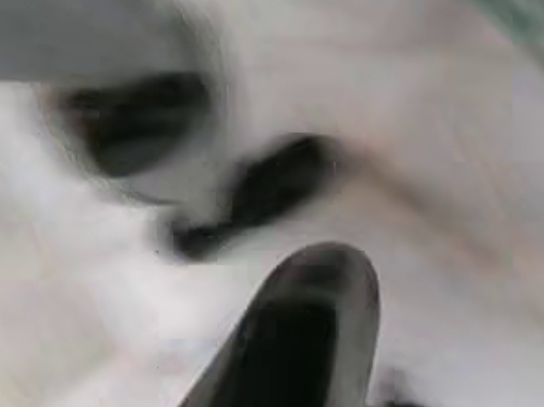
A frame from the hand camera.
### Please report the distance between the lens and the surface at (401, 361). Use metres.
0.686 m

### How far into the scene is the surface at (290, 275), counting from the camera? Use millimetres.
88 mm

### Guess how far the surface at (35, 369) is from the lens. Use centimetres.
77.2 cm

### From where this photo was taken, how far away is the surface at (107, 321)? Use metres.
0.752 m

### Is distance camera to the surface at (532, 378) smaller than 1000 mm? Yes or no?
yes

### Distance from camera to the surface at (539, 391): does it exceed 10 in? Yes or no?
yes

